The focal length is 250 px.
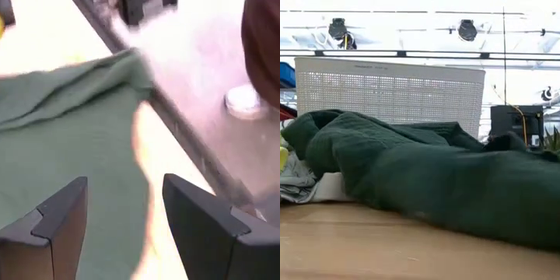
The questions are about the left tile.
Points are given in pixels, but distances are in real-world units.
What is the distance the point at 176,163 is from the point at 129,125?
5.9cm

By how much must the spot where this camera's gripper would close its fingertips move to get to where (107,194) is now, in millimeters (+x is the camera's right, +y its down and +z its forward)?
(-25, 29, 116)

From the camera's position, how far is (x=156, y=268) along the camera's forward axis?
0.200 meters

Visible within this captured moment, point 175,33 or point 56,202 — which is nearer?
point 56,202

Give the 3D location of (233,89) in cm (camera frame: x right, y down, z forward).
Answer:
(34.3, -18.6, 98.9)

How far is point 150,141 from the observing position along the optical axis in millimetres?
243

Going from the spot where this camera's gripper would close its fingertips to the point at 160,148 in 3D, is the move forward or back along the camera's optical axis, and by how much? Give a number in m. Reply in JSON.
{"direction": "forward", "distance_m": 0.129}

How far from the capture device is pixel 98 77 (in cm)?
27.2

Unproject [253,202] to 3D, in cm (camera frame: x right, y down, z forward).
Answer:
(7.0, 3.9, 16.7)

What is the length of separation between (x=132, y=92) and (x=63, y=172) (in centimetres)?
10.9

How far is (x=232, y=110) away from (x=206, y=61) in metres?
0.265

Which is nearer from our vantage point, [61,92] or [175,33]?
[61,92]

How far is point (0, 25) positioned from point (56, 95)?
0.273 feet

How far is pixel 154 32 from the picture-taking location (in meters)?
1.191

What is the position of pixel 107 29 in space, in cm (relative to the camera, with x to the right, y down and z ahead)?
(-4.1, -13.4, 30.3)

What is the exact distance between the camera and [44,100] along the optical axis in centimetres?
26.0

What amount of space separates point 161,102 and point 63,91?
0.106m

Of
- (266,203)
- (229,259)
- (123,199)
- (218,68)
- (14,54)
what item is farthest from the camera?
(218,68)

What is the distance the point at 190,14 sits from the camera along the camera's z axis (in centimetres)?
122.7

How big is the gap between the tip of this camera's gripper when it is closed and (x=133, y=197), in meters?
0.118

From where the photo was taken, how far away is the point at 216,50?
44.36 inches

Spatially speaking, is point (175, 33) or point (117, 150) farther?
point (175, 33)

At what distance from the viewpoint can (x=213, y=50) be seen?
3.696 ft

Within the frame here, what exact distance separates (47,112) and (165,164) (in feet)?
0.440

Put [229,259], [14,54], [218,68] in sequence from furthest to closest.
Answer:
[218,68] → [14,54] → [229,259]

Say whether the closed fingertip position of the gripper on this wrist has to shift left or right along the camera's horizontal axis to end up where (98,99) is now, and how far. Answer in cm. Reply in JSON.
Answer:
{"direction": "left", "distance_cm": 4.0}

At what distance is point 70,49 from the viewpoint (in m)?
0.295
